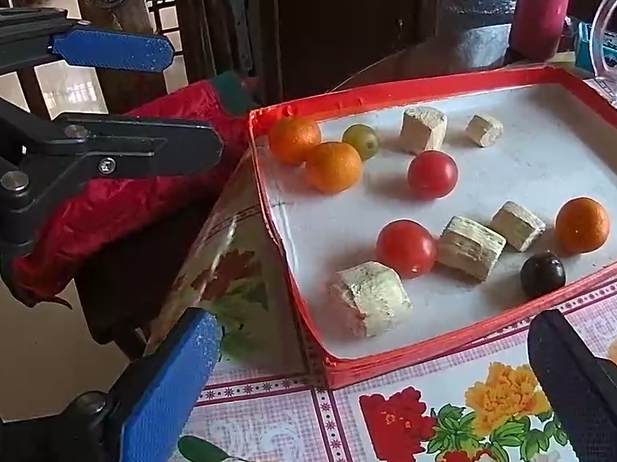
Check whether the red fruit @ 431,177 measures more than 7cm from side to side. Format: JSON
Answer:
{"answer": false}
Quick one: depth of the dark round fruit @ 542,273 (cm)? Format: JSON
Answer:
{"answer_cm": 22.1}
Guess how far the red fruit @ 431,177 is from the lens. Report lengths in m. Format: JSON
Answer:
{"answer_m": 0.269}
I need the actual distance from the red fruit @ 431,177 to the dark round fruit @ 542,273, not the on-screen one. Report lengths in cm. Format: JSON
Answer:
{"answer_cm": 9.1}
